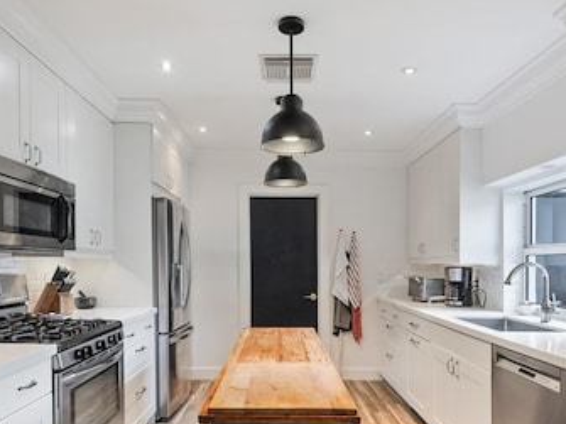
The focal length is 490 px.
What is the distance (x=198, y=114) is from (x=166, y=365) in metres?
2.09

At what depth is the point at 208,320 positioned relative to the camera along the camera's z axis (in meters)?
5.22

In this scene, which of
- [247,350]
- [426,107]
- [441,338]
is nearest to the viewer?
[247,350]

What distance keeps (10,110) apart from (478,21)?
2378 mm

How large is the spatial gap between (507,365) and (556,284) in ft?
4.43

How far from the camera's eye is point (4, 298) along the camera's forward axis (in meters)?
2.74

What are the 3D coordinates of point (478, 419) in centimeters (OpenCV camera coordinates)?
(114, 121, 273)

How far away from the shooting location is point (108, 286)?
3.74 m

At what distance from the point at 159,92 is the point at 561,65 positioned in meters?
2.59

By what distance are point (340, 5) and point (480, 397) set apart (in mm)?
2233

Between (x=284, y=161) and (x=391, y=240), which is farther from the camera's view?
(x=391, y=240)

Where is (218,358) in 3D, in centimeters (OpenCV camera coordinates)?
(-70, 162, 518)

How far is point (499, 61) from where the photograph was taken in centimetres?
310

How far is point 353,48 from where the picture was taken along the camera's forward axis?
2901mm

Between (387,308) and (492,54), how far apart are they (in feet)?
9.34

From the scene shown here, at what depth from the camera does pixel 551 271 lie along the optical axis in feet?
11.7

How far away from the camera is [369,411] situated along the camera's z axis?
417cm

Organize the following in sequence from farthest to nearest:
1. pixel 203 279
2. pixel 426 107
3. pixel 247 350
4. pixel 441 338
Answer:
pixel 203 279 > pixel 426 107 > pixel 441 338 > pixel 247 350

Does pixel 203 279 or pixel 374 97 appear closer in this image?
pixel 374 97

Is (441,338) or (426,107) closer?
(441,338)

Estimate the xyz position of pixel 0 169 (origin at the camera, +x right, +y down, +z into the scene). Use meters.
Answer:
(-1.30, -0.18, 2.28)

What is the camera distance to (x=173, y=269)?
402cm

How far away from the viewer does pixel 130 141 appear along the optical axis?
387 cm
